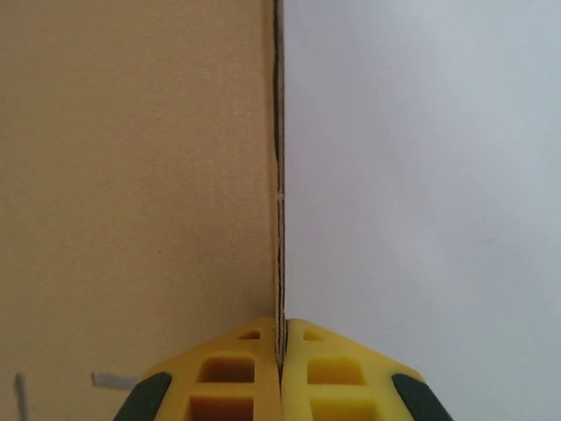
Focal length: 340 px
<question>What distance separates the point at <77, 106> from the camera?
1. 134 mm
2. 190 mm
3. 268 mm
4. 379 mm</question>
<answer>1</answer>
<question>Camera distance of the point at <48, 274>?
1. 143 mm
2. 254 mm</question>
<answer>1</answer>
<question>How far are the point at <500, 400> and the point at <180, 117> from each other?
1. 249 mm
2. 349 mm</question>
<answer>1</answer>
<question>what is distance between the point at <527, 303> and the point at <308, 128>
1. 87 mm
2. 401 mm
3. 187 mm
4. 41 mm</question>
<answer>3</answer>
